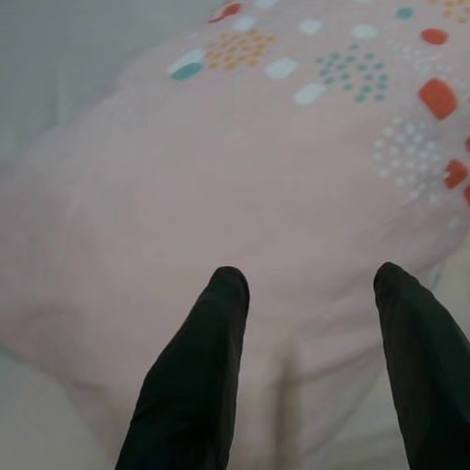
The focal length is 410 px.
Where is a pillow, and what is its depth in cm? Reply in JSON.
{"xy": [301, 144], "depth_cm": 26.5}
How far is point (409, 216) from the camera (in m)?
0.269
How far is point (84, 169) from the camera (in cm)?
28.1
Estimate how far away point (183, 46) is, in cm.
34.2
